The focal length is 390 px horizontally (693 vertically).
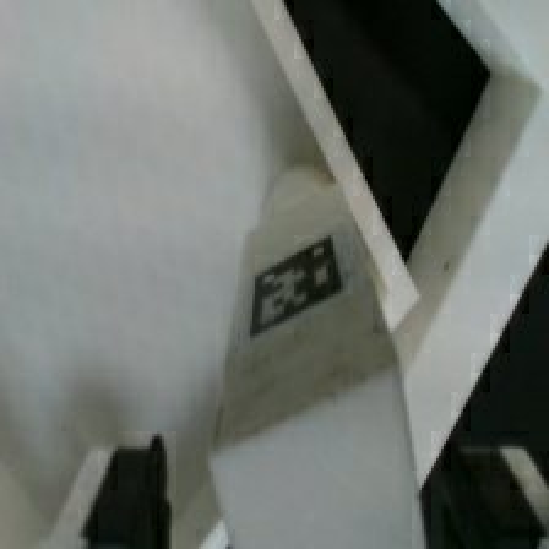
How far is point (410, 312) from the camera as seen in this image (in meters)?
0.13

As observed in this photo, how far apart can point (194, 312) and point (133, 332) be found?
0.03 metres

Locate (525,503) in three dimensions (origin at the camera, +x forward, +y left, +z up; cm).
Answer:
(7.1, -4.5, -2.4)

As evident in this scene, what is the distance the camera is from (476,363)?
0.12 metres

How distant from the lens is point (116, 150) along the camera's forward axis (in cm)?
13.6

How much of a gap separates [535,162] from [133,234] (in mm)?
131

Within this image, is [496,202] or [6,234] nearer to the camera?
[496,202]

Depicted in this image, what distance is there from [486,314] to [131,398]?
0.13 metres

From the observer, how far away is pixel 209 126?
0.13 meters

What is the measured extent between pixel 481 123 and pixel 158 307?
119 mm

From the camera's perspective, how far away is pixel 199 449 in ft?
0.52

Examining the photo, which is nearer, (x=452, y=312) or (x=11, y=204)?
(x=452, y=312)

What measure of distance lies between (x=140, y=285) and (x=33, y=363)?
0.162 ft

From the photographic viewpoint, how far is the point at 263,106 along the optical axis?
0.434ft

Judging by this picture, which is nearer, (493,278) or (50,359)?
(493,278)

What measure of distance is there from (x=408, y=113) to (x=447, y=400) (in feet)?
0.18

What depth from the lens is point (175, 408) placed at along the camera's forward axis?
0.15m

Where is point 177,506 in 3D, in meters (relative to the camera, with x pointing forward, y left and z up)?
(0.164, 0.043, -0.056)

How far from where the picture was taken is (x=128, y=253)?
0.14 metres

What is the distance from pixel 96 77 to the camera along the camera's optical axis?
13.2 centimetres

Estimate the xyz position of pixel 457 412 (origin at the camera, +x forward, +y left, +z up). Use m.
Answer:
(0.126, -0.058, -0.026)
